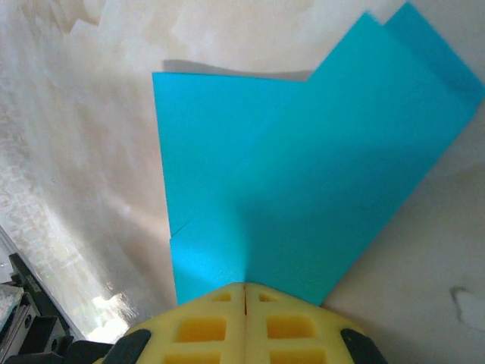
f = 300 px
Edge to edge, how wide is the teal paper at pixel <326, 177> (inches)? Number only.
1.3
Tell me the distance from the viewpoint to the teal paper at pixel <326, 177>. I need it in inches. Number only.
2.5
